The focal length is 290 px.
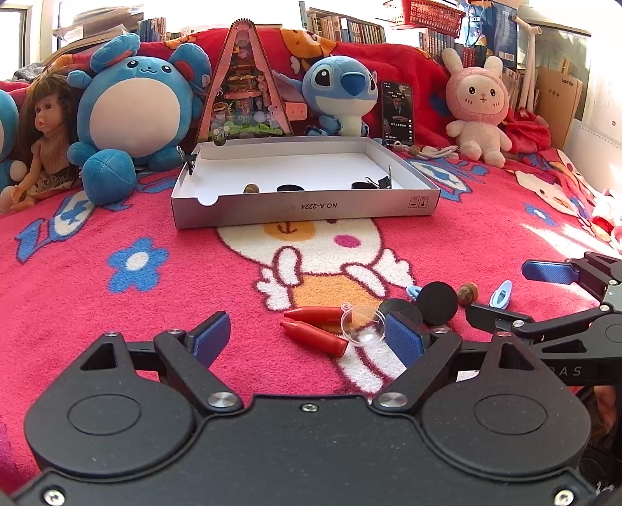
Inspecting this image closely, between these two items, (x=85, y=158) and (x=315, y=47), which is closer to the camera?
(x=85, y=158)

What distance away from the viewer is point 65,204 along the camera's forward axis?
0.306 metres

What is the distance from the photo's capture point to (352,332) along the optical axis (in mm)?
188

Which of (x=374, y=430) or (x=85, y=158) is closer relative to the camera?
(x=374, y=430)

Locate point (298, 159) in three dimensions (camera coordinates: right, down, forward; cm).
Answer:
(-1.7, -14.0, 46.1)

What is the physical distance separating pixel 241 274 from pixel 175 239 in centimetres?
8.8

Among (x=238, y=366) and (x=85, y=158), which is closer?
(x=238, y=366)

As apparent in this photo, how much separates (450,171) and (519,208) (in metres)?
0.148

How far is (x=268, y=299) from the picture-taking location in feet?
0.688

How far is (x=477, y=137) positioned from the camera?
56.8 cm

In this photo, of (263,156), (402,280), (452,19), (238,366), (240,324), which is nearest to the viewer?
(238,366)

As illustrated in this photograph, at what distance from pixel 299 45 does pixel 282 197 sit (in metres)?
0.411

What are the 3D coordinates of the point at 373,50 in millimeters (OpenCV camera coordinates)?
(149, -447, 547)

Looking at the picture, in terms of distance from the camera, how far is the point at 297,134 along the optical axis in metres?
0.502

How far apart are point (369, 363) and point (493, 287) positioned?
15.9 centimetres

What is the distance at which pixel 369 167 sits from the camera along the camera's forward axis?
0.449 metres

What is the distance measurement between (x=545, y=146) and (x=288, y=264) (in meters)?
0.786

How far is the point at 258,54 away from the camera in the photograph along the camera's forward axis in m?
0.383

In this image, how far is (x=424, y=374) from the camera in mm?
69

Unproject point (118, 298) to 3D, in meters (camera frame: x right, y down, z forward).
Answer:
(-0.152, 0.042, 0.193)

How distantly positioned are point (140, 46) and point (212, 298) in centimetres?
46.2

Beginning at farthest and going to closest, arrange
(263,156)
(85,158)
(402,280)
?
(263,156) > (85,158) > (402,280)

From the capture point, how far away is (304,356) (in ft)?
0.560
